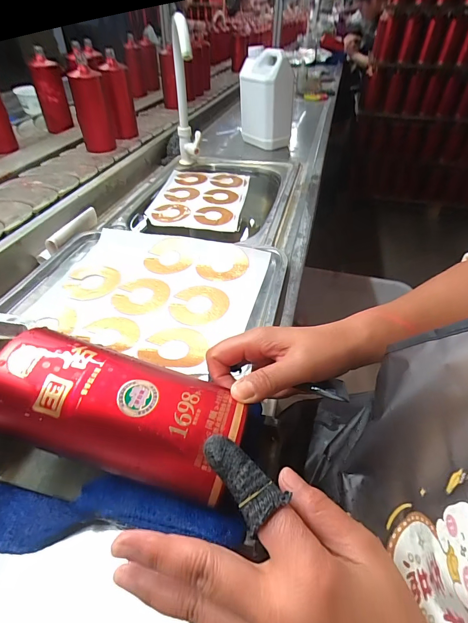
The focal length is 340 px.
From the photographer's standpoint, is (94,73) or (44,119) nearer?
(94,73)

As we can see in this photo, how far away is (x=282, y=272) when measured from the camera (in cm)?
50.0

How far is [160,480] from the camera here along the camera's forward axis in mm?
225

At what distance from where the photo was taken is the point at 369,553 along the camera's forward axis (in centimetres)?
17.8

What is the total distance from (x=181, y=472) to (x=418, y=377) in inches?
6.45

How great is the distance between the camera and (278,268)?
518mm

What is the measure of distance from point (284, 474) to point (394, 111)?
7.247 feet

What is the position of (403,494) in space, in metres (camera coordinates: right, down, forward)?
(0.112, 0.122, 0.222)

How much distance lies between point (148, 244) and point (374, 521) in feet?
1.627

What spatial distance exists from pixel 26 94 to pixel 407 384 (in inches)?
66.81

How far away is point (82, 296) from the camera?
50.3cm

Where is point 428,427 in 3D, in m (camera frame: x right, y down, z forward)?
(0.119, 0.071, 0.205)

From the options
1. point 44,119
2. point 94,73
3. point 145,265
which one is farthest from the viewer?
point 44,119

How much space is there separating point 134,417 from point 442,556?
188 millimetres

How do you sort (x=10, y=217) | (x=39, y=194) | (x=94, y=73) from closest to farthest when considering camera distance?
(x=10, y=217)
(x=39, y=194)
(x=94, y=73)

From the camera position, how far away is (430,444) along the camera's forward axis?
0.203 metres

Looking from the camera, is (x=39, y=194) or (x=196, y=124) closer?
(x=39, y=194)

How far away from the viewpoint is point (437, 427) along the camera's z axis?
7.93 inches

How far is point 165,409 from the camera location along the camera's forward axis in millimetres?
221

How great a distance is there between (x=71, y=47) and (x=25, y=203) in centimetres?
83.6

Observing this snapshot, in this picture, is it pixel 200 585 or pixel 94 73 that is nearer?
pixel 200 585

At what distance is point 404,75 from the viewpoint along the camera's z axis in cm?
182.1

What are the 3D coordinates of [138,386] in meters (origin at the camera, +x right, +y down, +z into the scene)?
(-0.065, 0.051, 0.228)
